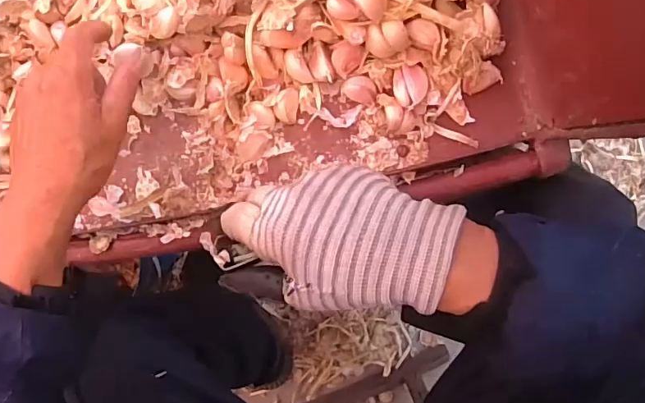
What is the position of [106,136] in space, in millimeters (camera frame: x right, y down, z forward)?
(-125, -37, 273)

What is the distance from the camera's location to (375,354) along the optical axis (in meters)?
0.77

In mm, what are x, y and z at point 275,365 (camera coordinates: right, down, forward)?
(-59, 246, 737)

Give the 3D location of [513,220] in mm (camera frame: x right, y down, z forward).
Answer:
(113, 14, 281)

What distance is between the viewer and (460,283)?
0.866ft

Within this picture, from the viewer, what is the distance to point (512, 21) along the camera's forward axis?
0.33 meters

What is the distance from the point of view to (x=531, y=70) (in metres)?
0.33

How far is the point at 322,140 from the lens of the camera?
355 millimetres

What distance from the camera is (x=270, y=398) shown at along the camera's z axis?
31.78 inches

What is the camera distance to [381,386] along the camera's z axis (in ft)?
2.50

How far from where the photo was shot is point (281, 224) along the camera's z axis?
0.27 m

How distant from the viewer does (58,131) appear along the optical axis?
0.25 metres
